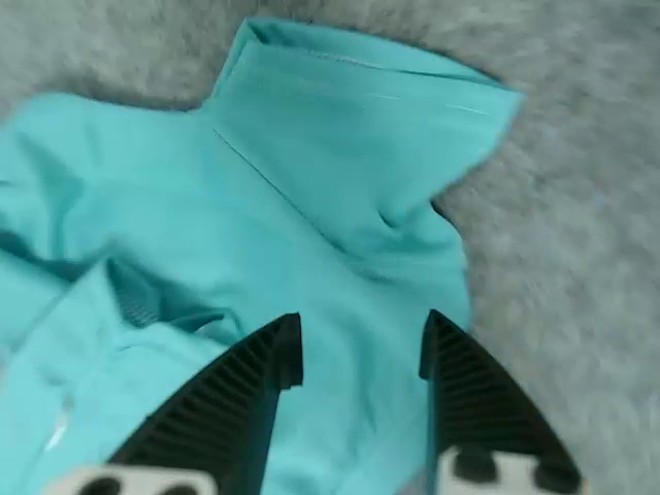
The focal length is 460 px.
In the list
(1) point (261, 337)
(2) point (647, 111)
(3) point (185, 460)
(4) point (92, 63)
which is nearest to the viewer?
(3) point (185, 460)

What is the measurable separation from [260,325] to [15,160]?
135 millimetres

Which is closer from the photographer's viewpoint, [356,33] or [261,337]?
[261,337]

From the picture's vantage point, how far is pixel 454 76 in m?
0.199

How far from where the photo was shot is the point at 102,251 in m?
0.230

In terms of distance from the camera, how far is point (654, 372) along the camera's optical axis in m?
0.211

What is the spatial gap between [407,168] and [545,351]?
10.5 cm

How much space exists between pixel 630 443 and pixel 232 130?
0.776 feet

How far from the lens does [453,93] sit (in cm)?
19.9

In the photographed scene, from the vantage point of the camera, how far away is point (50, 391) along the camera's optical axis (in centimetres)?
23.9

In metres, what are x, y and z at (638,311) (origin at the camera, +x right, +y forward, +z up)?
(0.138, 0.208, -0.028)

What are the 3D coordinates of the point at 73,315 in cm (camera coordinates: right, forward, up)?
(-12.5, 22.9, -3.2)

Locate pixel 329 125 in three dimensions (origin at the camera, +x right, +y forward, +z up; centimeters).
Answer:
(0.0, 21.0, 5.6)

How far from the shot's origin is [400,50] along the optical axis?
201mm

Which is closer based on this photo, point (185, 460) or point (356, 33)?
point (185, 460)

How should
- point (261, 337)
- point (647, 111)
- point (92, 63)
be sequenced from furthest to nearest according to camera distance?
point (92, 63)
point (647, 111)
point (261, 337)

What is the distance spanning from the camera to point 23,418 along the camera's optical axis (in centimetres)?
24.5

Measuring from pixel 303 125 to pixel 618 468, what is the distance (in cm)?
21.9

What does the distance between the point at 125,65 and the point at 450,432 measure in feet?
0.695

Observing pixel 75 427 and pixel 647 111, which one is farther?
pixel 75 427

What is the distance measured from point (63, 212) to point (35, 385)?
9.1 cm

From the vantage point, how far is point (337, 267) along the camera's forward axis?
218 mm

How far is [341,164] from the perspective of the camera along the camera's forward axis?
212 millimetres
